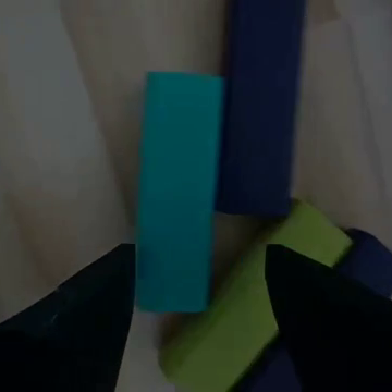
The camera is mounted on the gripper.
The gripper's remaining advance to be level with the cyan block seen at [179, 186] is 1.0 cm.
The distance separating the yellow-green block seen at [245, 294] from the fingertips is 2.4 cm.
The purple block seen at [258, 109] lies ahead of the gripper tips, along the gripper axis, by 1.9 cm.
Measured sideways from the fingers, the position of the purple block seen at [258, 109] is 1.9 cm right.
